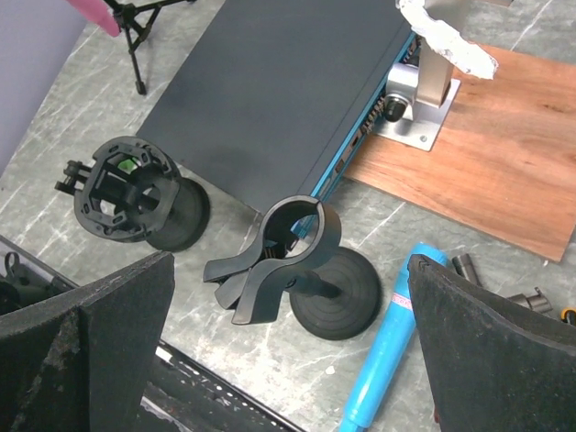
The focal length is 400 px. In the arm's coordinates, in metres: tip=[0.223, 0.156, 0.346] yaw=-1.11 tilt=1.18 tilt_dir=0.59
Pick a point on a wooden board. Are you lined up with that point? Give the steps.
Wooden board: at (504, 177)
Where the gripper would land if lowered vertically: (389, 306)
Offset right in the image ≈ 0.134 m
Offset up in the image ≈ 0.138 m
Image right, in the arm's axes = (cos(yaw), sin(yaw)) = (cos(-1.11), sin(-1.11)) = (0.445, -0.896)
Image up, in the arm's axes = (-sin(yaw), cos(yaw)) = (0.896, 0.445)
Move = offset right × image right + offset up × image up = 0.134 × (0.445, -0.896) + 0.138 × (0.896, 0.445) = (0.183, -0.059) m
New position = tip + move = (0.223, 0.156) + (0.183, -0.059) = (0.406, 0.097) m
Distance to move = √(0.183² + (-0.059)²) = 0.192 m
Lined up (within 0.02 m)? 0.192 ≥ 0.02, so no
